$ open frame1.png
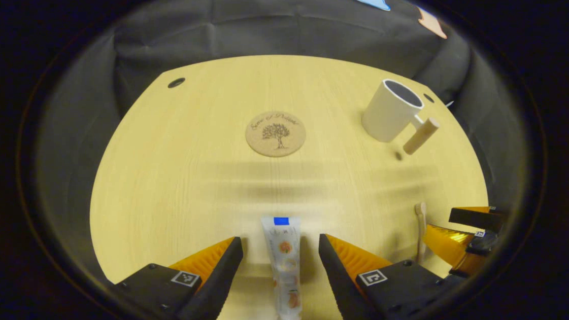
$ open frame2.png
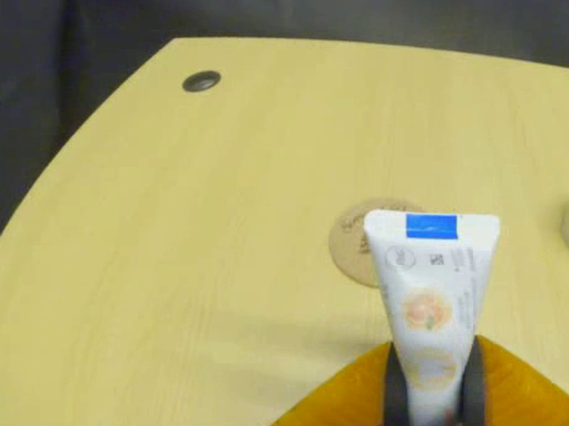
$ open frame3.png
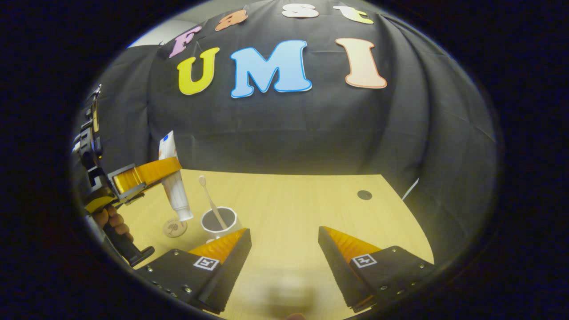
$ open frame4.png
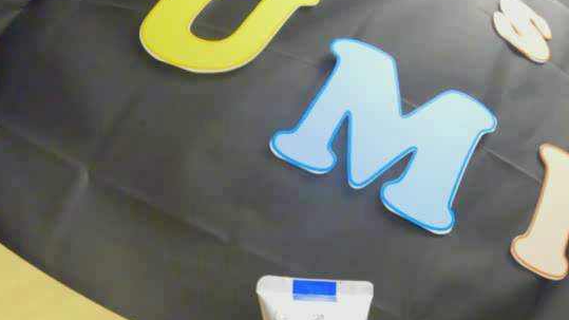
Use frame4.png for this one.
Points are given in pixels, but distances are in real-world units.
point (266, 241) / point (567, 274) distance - 841 mm
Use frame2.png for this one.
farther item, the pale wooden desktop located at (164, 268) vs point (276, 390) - The pale wooden desktop located at (164, 268)
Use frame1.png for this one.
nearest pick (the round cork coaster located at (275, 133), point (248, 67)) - The round cork coaster located at (275, 133)
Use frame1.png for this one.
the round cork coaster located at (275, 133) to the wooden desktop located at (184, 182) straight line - 153 mm
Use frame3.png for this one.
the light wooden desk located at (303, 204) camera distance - 414 mm
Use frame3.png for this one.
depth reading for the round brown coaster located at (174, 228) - 276 mm
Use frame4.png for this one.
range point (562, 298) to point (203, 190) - 997 mm
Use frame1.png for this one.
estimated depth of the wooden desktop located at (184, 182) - 189 mm
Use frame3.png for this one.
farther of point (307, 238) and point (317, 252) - Point (307, 238)
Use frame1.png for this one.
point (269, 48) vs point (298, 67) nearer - Point (298, 67)
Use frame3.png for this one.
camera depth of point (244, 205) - 413 mm
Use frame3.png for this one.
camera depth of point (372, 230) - 278 mm
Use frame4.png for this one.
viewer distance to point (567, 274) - 648 mm
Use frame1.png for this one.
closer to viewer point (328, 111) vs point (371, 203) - Point (371, 203)
